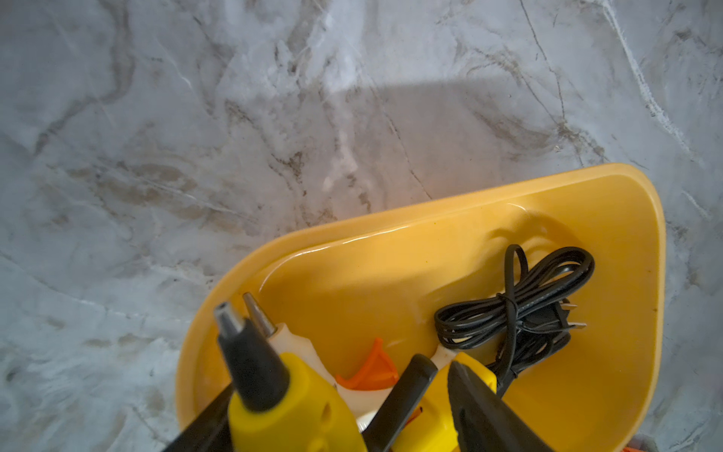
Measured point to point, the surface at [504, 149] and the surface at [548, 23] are 3.5 inches apart.
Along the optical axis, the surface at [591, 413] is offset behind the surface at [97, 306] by 1.7 inches.
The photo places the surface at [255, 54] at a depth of 5.1 inches.
